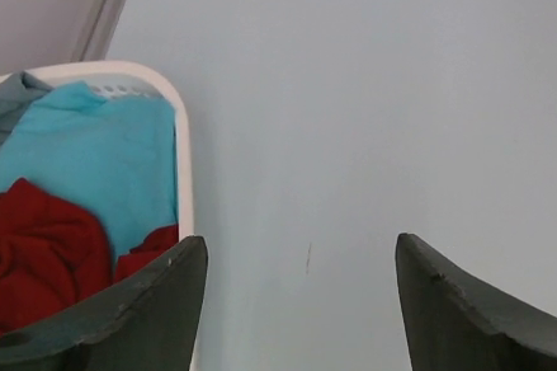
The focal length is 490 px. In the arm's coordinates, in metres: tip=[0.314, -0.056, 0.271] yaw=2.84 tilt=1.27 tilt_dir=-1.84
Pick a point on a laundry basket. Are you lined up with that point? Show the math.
Laundry basket: pixel (183, 161)
Where the gripper would land if lowered vertically: (340, 327)
Gap right in the picture: about -0.103 m
Gap up in the picture: about 0.107 m
Picture right, in the arm's axes = (cos(yaw), sin(yaw)) = (cos(2.84), sin(2.84)) = (-0.955, 0.297)
Picture up, in the arm's axes = (-sin(yaw), cos(yaw)) = (-0.297, -0.955)
Move = gap right * picture right + gap up * picture up = -0.103 * (-0.955, 0.297) + 0.107 * (-0.297, -0.955) = (0.067, -0.133) m
New position = tip + move = (0.314, -0.056) + (0.067, -0.133) = (0.381, -0.189) m
Distance to move = sqrt(0.067^2 + (-0.133)^2) = 0.149 m
Lined up (within 0.02 m)? 0.149 >= 0.02, so no
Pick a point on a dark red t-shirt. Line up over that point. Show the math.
Dark red t-shirt: pixel (3, 263)
Where the gripper would land if lowered vertically: (340, 327)
Gap right in the picture: about -0.227 m
Gap up in the picture: about 0.037 m
Picture right, in the arm's axes = (cos(yaw), sin(yaw)) = (cos(2.84), sin(2.84)) = (-0.955, 0.297)
Picture up, in the arm's axes = (-sin(yaw), cos(yaw)) = (-0.297, -0.955)
Move = gap right * picture right + gap up * picture up = -0.227 * (-0.955, 0.297) + 0.037 * (-0.297, -0.955) = (0.206, -0.103) m
New position = tip + move = (0.314, -0.056) + (0.206, -0.103) = (0.520, -0.159) m
Distance to move = sqrt(0.206^2 + (-0.103)^2) = 0.230 m
Lined up already (within 0.02 m)? 0.230 >= 0.02, so no
